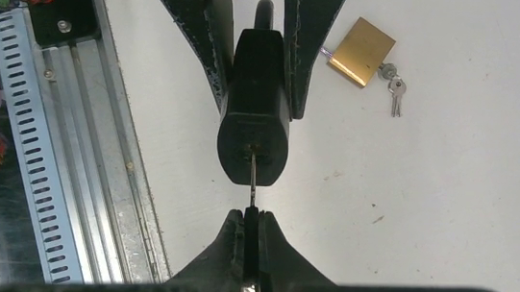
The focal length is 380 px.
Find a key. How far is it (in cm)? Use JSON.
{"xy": [396, 86], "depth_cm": 42.7}
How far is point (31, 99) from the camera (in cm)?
40.9
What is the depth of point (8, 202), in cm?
39.5
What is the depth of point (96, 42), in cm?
42.0
